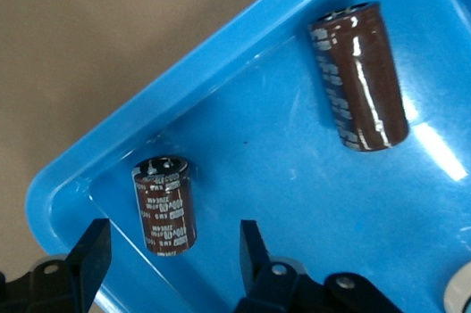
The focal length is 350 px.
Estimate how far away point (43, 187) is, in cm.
18.1
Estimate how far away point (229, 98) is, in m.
0.182
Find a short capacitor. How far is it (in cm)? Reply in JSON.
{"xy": [164, 204], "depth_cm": 17.3}
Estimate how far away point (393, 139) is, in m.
0.151
